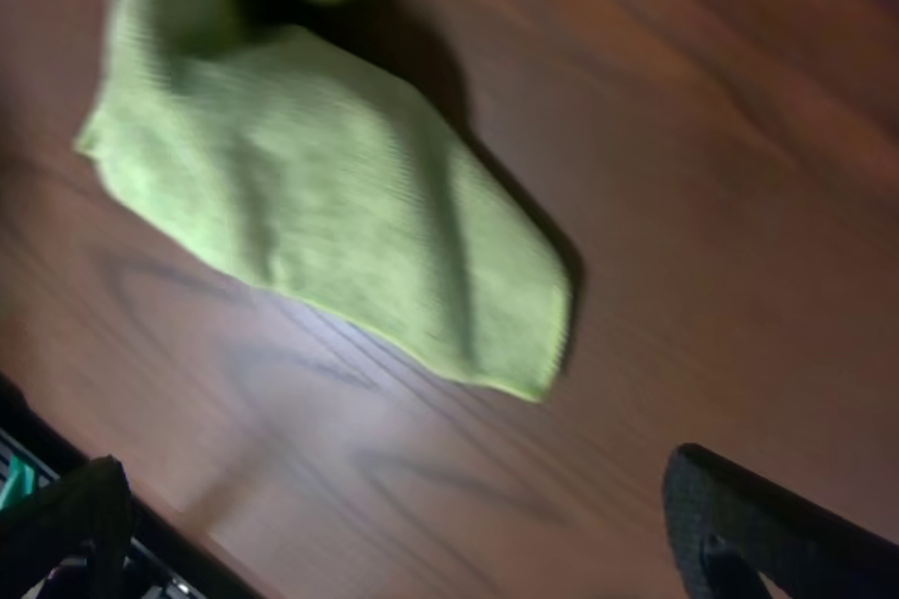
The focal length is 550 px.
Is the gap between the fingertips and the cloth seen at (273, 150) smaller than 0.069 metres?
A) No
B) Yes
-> A
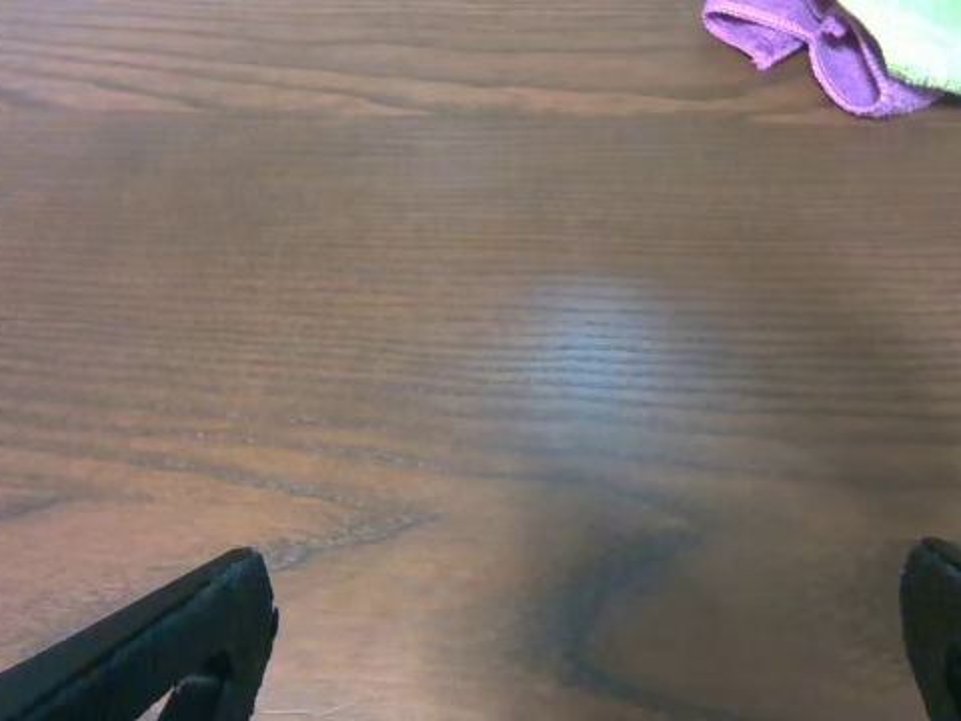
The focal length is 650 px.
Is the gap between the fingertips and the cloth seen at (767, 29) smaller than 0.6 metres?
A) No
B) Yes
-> B
